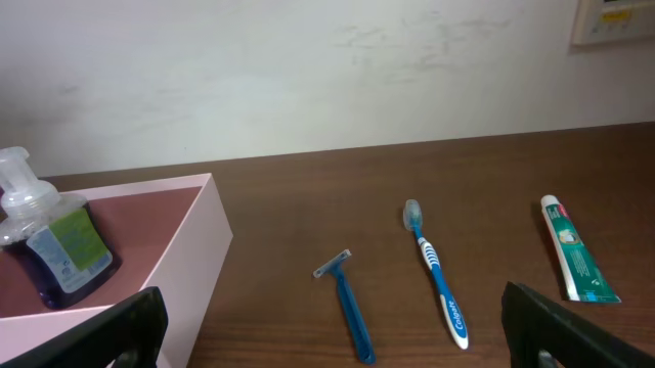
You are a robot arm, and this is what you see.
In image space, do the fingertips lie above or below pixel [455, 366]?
above
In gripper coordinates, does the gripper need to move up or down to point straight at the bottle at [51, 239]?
down
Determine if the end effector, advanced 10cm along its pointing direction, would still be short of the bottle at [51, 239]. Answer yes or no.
yes
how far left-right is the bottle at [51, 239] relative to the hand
10.7in left
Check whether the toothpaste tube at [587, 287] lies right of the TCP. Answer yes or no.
yes
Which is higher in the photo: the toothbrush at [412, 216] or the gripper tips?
the toothbrush at [412, 216]
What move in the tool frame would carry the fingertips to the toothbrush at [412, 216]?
4.0in right / 4.9in down / 10.4in forward
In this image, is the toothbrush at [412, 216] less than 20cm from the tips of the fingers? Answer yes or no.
no
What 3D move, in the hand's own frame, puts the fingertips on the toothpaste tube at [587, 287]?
8.6in right / 4.8in down / 5.6in forward
